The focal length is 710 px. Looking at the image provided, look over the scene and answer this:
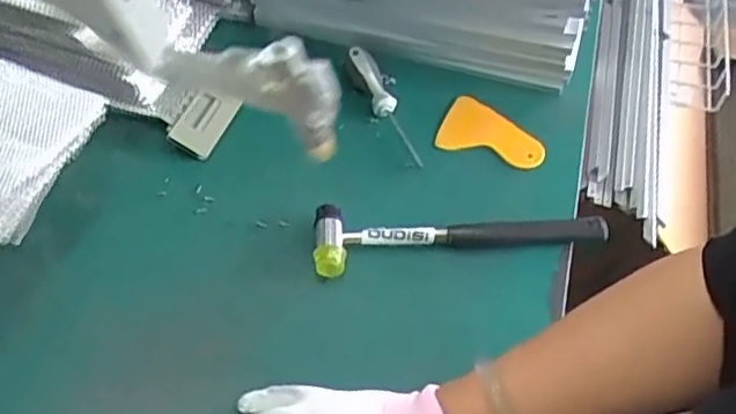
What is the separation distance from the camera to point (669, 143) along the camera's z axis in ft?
3.244

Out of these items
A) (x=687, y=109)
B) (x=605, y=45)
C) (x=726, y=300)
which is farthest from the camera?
(x=687, y=109)

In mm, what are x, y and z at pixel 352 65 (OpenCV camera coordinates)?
(-15, -141, 703)

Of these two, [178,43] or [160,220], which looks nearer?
[160,220]

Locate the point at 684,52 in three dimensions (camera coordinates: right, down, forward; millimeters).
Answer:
(438, -214, 980)

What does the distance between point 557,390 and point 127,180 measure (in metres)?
0.421

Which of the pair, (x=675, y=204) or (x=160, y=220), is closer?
(x=160, y=220)

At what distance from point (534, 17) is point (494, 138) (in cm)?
11.5

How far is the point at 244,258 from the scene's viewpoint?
623 mm

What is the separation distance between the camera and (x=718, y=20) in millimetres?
1005

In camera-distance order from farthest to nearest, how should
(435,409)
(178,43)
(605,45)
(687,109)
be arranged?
1. (687,109)
2. (605,45)
3. (178,43)
4. (435,409)

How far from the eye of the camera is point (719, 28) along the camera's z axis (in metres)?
1.001

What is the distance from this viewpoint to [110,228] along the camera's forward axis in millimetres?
636

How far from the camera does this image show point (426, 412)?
47.8cm

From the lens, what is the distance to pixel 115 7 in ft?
0.738

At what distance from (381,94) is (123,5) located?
462 millimetres

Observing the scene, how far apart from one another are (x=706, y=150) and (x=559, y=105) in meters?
0.471

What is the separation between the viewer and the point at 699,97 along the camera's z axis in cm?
94.9

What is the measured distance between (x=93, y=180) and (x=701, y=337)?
51.4cm

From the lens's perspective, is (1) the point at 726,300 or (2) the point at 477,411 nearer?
(1) the point at 726,300

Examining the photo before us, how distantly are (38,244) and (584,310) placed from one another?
0.454 metres

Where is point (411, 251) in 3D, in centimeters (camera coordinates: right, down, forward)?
(3.6, 3.7, 59.6)

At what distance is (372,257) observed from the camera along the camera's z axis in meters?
0.598
